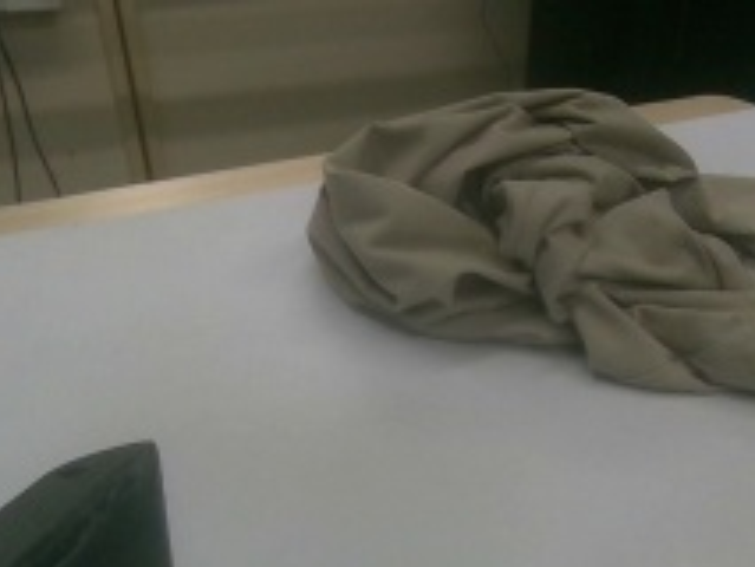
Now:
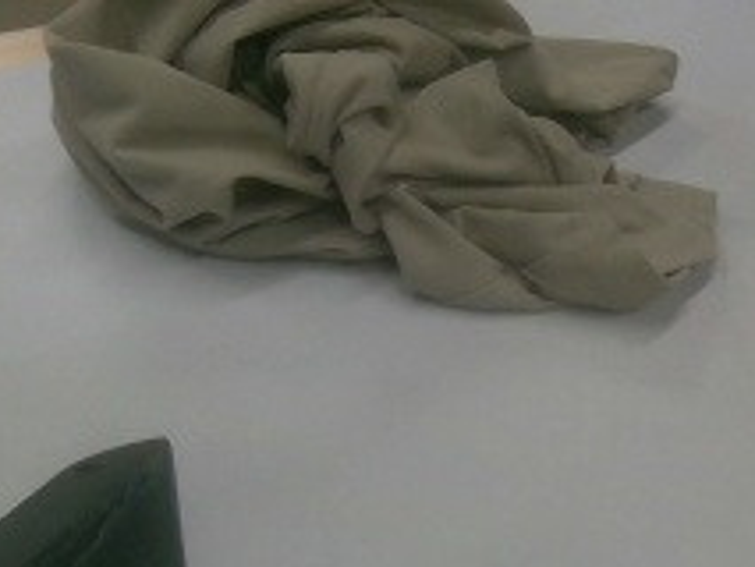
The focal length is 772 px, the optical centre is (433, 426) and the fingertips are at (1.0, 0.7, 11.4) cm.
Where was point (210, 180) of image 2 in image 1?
[439, 274]
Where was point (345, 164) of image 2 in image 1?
[546, 266]
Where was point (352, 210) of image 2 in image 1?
[549, 303]
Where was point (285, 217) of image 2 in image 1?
[492, 308]
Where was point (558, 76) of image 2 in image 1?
[717, 204]
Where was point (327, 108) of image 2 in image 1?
[537, 221]
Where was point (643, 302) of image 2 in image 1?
out of view
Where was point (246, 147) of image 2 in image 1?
[467, 250]
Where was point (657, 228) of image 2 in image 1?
out of view
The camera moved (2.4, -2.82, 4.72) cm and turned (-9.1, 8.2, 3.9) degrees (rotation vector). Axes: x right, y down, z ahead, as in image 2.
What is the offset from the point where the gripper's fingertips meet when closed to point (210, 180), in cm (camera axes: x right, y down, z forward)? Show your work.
Same point in image 1: (439, 274)
Lens distortion: small
With the camera's turn undone = (439, 274) rotated by (9.1, -8.2, -3.9) degrees = (310, 143)
Shift in x = 310 − 210 = 100 px
Pixels from centre = 310 − 433 = -123 px
Depth = (focal length × move right − pixels from centre × move ahead) ÷ shift = (772 × 2.4 − (-123) × 4.72) ÷ 100 = (1852.8 − (-580.56)) ÷ 100 = 2433.36 ÷ 100 = 24.3 cm
Right of the camera = (x − centre x) × depth ÷ focal length = (210 − 433) × 24.3 ÷ 772 = -7.0 cm
Down from the camera = (y − centre y) × depth ÷ focal length = (180 − 426) × 24.3 ÷ 772 = -7.7 cm
From the fingertips = (right, down, depth) − fingertips = (-7.0, -7.7, 24.3) − (1.0, 0.7, 11.4) = (-8.0, -8.4, 12.9) cm
If I closed now, would that point be between the fingertips? no
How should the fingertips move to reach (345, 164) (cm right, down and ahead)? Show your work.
Same point in image 1: (546, 266)
Lens distortion: small
With the camera's turn undone = (546, 266) rotated by (9.1, -8.2, -3.9) degrees = (421, 131)
Shift in x = 421 − 345 = 76 px
Pixels from centre = 421 − 433 = -12 px
Depth = (focal length × move right − pixels from centre × move ahead) ÷ shift = (772 × 2.4 − (-12) × 4.72) ÷ 76 = (1852.8 − (-56.64)) ÷ 76 = 1909.44 ÷ 76 = 25.1 cm
Right of the camera = (x − centre x) × depth ÷ focal length = (345 − 433) × 25.1 ÷ 772 = -2.9 cm
Down from the camera = (y − centre y) × depth ÷ focal length = (164 − 426) × 25.1 ÷ 772 = -8.5 cm
From the fingertips = (right, down, depth) − fingertips = (-2.9, -8.5, 25.1) − (1.0, 0.7, 11.4) = (-3.9, -9.2, 13.7) cm
If I closed now, would that point be between the fingertips? no
